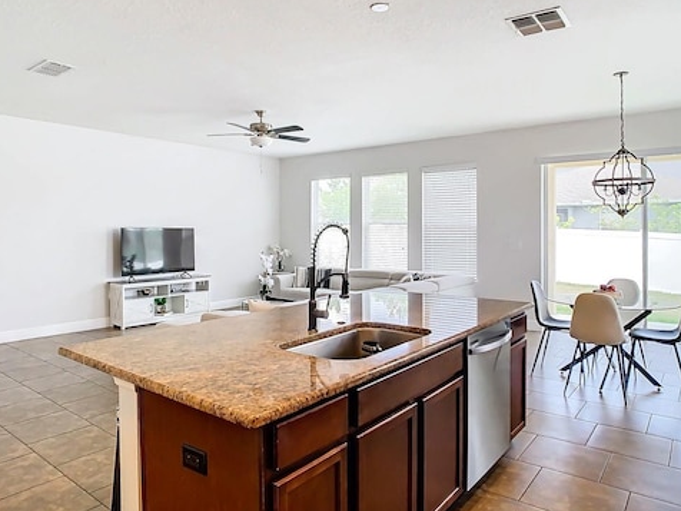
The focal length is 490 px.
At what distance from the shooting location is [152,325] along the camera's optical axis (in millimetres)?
7079

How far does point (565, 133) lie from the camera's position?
20.7ft

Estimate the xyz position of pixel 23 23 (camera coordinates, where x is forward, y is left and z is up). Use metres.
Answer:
(3.04, 2.06, 1.51)

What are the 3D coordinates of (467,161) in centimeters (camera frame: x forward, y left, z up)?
(713, -185, 139)

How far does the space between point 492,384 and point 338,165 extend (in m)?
6.37

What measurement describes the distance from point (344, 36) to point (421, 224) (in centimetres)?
465

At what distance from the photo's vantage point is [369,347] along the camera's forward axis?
249cm

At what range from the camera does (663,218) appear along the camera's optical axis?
5.88 meters

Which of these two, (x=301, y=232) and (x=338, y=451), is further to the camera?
(x=301, y=232)

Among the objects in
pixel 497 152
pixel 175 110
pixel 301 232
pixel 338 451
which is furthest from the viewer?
pixel 301 232

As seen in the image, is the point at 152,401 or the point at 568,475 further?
the point at 568,475

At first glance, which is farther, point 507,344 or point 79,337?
point 79,337

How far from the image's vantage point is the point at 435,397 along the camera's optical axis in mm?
2204

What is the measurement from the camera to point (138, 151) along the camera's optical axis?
7083 millimetres

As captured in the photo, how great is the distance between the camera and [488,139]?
22.7 ft

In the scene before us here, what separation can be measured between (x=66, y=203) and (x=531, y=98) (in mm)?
5826

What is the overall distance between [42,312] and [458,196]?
5.88 metres

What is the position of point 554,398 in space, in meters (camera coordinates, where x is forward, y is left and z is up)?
(4.13, -1.74, -1.16)

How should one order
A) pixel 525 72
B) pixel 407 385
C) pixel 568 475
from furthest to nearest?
pixel 525 72
pixel 568 475
pixel 407 385

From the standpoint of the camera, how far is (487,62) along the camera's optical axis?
391 centimetres

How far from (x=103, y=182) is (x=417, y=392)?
6.09 metres

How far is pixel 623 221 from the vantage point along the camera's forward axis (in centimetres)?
614

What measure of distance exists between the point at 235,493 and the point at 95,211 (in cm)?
617
